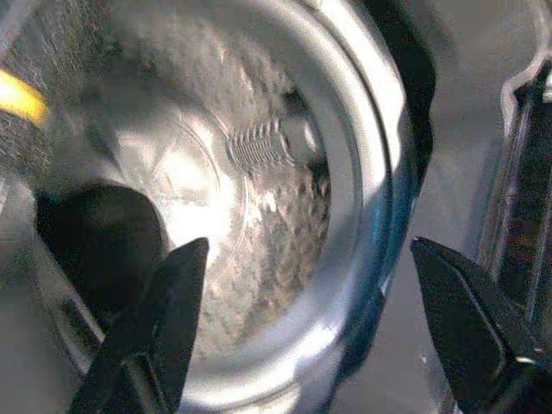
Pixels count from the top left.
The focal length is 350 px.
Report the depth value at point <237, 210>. 639 mm
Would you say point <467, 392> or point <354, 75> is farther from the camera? point <354, 75>
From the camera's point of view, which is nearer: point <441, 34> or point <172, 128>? point <441, 34>
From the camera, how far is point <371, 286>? 392 mm
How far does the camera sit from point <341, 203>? 419 mm
